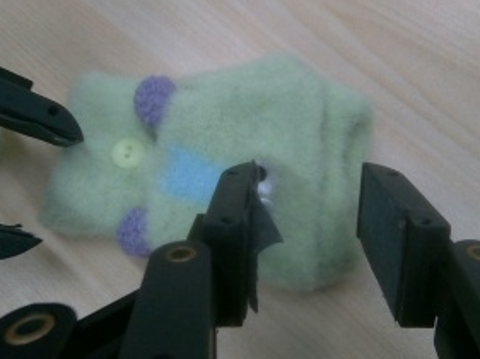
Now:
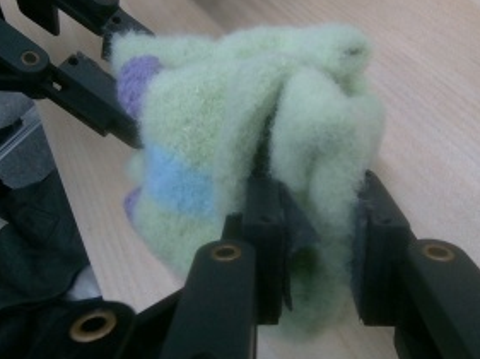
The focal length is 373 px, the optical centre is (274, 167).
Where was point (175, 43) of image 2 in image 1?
moved
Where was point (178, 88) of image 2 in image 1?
moved
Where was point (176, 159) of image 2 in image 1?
moved
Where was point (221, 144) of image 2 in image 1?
moved
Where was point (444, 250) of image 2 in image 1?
on the gripper
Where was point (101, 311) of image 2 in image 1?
on the gripper
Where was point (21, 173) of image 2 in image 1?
out of view
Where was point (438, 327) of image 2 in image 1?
on the gripper
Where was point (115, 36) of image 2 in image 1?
moved
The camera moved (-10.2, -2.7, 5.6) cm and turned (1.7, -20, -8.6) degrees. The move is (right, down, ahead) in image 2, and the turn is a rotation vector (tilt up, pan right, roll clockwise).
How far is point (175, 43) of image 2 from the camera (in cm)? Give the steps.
In image 1: it moved, so can't triangulate
Depth ≈ 9.8 cm
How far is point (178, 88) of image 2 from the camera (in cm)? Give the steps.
In image 1: it moved, so can't triangulate
Depth ≈ 8.7 cm
